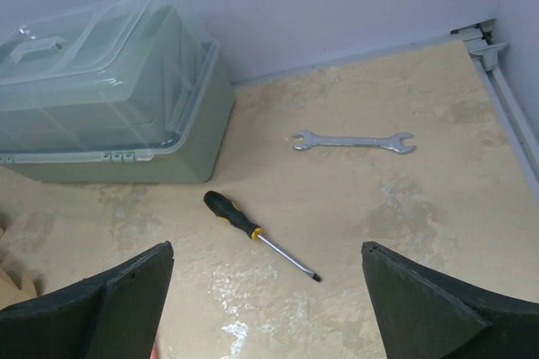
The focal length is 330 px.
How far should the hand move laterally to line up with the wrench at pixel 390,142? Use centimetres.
Right by 16.5 cm
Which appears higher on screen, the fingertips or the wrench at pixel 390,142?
The wrench at pixel 390,142
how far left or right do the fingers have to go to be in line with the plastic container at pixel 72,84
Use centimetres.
Left by 22.1 cm
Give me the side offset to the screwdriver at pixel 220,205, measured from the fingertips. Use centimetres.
Left by 6.8 cm
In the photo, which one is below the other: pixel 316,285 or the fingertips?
Pixel 316,285
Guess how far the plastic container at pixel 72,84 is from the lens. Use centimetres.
36.2 cm
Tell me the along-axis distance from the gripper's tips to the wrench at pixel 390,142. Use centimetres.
26.3 cm
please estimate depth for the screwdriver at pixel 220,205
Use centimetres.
44.6 cm
